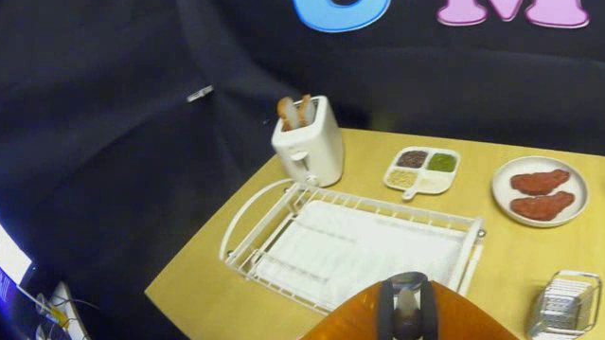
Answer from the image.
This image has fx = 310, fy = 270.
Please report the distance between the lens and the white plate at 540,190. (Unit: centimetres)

roughly 46.1 centimetres

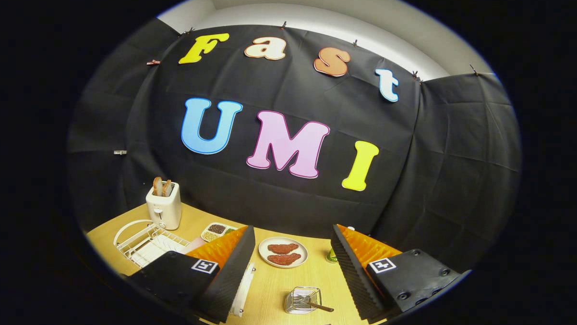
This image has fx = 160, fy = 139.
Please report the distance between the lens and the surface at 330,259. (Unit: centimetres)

roughly 48.9 centimetres

